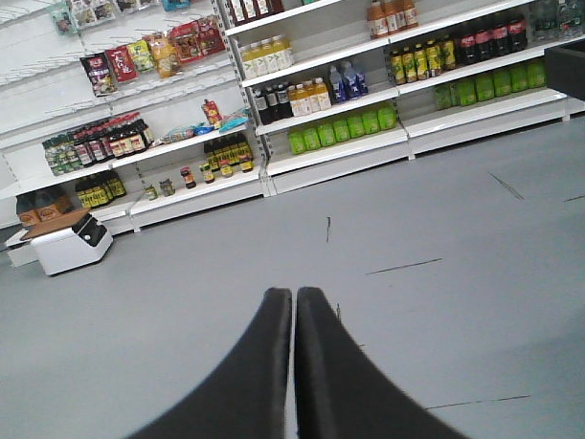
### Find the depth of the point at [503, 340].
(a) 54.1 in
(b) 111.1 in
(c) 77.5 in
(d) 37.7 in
a

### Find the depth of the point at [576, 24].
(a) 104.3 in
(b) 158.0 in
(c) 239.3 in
a

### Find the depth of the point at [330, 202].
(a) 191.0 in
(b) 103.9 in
b

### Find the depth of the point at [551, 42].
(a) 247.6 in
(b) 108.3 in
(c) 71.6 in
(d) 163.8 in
b

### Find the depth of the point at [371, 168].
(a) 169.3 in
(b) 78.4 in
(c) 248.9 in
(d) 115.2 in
d

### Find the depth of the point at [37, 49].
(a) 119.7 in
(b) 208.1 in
a

